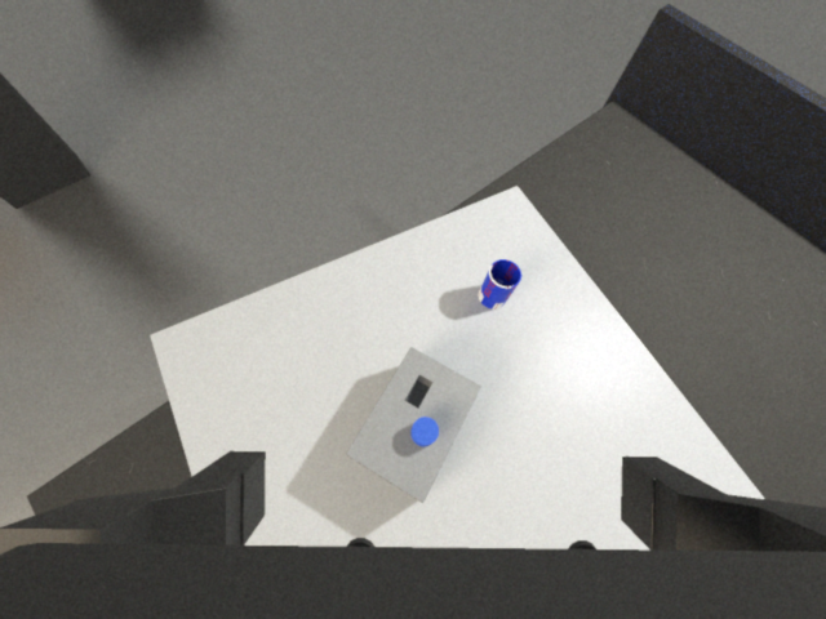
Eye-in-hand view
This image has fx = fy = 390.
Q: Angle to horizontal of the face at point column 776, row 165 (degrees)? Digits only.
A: 90
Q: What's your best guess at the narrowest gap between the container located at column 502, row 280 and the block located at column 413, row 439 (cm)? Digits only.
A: 9.2
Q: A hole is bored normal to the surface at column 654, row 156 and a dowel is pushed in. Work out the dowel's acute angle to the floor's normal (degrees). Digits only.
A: 0
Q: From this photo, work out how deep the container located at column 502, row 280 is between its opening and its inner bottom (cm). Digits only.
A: 4.5
